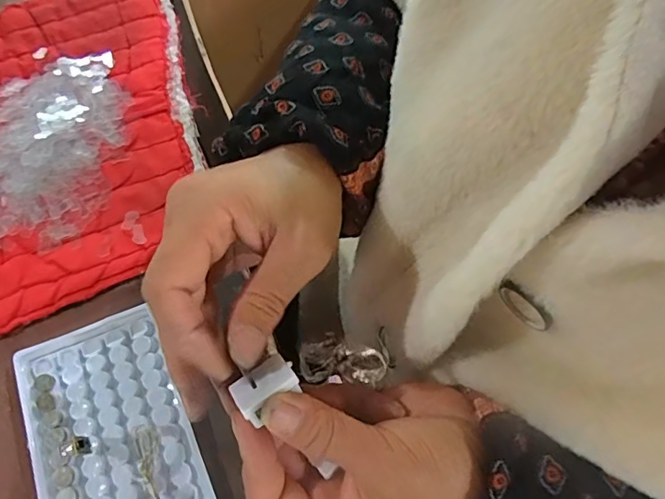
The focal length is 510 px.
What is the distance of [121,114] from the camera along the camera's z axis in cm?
38.4

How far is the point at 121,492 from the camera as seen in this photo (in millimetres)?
274

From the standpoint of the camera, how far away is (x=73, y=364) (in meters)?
0.302

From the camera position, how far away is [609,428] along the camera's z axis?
0.208 metres

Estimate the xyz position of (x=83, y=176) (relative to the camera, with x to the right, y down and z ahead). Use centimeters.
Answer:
(-18.7, -5.5, 35.9)

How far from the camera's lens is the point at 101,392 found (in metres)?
0.297

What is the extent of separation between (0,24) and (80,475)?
39.3cm

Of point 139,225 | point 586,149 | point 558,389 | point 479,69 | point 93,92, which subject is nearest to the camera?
point 586,149

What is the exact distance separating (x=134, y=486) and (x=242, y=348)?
0.464 feet

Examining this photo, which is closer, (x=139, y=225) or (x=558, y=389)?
(x=558, y=389)

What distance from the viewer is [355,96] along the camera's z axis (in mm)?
266

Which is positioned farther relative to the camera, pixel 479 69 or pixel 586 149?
pixel 479 69

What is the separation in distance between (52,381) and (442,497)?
0.233 m

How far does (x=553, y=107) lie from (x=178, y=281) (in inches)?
5.90

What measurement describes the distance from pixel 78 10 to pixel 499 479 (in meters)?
0.478

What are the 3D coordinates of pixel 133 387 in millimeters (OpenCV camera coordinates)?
(-124, 86, 299)

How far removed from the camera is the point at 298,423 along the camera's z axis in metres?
0.204

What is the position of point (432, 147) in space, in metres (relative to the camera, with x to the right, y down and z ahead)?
(0.042, -0.044, 0.230)

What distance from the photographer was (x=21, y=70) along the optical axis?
401 mm

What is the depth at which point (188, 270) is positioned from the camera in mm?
194

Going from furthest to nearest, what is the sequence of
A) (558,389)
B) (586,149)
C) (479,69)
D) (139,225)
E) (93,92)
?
1. (93,92)
2. (139,225)
3. (558,389)
4. (479,69)
5. (586,149)

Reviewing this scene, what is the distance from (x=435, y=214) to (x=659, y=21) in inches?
4.78

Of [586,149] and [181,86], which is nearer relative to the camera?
[586,149]
